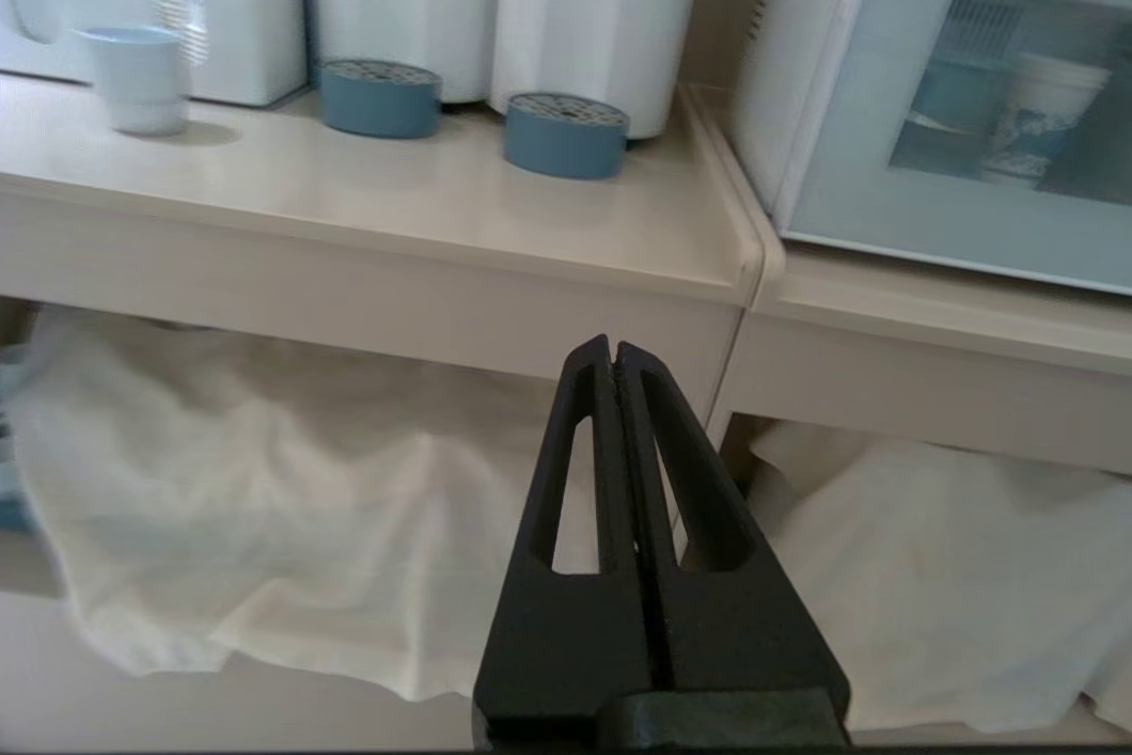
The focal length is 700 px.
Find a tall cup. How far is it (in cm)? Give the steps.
Position in the image: (1057, 87)
Opposite edges: (1021, 186), (1067, 61)
Size in the image = √((1067 − 1021)² + (186 − 61)²) = 133 px
True size ≈ 9.6 cm
Depth = focal length × true size / size in the image = 700 × 9.6 / 133 = 50.5 cm
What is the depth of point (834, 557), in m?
0.750
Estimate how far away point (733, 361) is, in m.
0.536
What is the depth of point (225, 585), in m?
0.803
